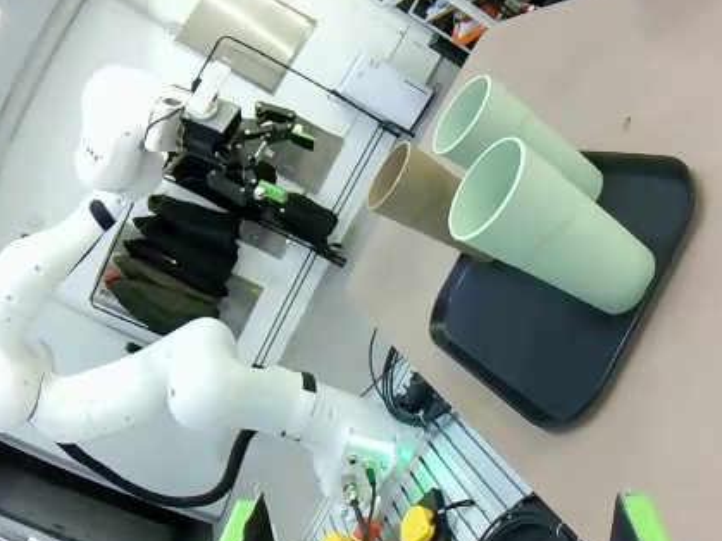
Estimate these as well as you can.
Check this for me: is the mint cup near (517,212) narrower than 100 millimetres?
Yes.
To bring the mint cup near (517,212) over to the black tray near (536,343), does the robot need to move it down or up in the image?
down
To reach the black tray near (536,343), does the tan cup near (414,188) need to go left or right, judging by the image?
right
